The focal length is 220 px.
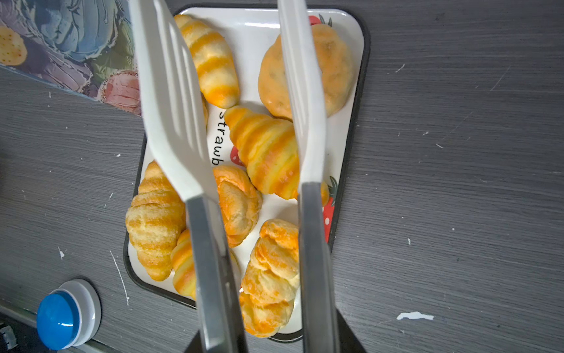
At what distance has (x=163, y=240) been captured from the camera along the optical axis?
257 mm

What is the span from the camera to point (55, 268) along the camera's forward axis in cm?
33.7

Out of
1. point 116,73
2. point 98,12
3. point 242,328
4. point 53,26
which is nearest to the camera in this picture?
point 242,328

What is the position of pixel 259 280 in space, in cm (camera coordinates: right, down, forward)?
(-2.3, 9.9, 21.9)

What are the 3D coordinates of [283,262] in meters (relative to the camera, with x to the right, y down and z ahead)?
(0.001, 0.078, 0.211)

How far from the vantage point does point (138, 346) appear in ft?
0.965

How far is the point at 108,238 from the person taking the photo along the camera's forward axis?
0.318 m

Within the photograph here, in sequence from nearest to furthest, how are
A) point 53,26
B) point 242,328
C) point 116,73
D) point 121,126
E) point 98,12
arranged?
1. point 242,328
2. point 53,26
3. point 98,12
4. point 116,73
5. point 121,126

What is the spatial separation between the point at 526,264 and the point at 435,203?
91mm

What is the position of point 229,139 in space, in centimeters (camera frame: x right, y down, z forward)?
(-6.9, -4.4, 28.7)

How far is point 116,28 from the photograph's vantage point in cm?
25.1

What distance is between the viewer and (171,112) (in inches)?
2.81

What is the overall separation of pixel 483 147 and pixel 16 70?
0.441 meters

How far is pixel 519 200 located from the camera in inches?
8.60

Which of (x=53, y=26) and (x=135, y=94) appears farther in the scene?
(x=135, y=94)

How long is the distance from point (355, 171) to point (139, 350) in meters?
0.368

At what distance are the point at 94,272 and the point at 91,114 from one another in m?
0.229

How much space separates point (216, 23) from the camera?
30.0cm

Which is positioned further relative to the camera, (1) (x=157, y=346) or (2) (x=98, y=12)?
(1) (x=157, y=346)

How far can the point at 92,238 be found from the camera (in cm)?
32.4

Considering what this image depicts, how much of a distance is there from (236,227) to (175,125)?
165mm

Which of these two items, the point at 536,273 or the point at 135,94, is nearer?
the point at 536,273

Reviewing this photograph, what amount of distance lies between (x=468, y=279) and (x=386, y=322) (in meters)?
0.090
